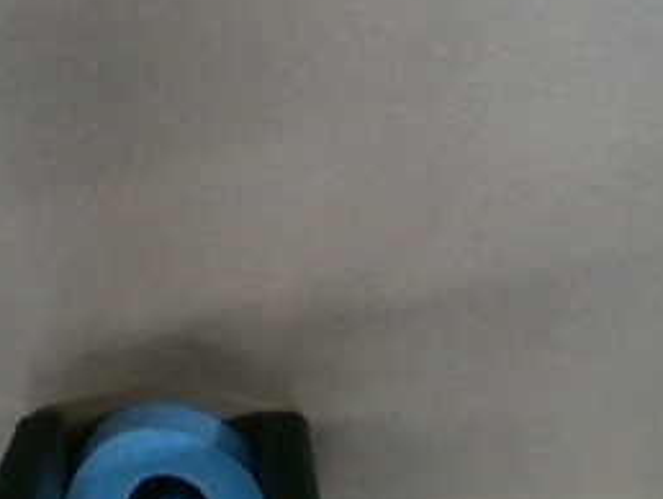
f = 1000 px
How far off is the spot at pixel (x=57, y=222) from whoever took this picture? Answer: 147 millimeters
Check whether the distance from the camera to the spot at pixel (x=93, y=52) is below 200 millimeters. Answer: yes
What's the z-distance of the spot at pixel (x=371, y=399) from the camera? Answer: 161 millimeters
